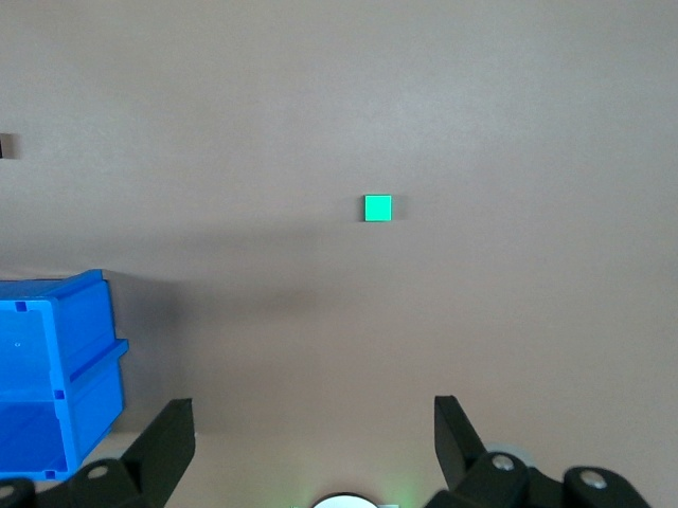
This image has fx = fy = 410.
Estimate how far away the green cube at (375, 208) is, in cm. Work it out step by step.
True span ≈ 3.6 cm
Edges: (364, 208), (391, 208)
Span in pixels = 391 - 364 = 27 px
Distance from the camera = focal length × true span / span in pixels = 410 × 3.6 / 27 = 54.7 cm
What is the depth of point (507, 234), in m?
0.594
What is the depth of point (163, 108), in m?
0.571
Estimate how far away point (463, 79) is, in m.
0.551
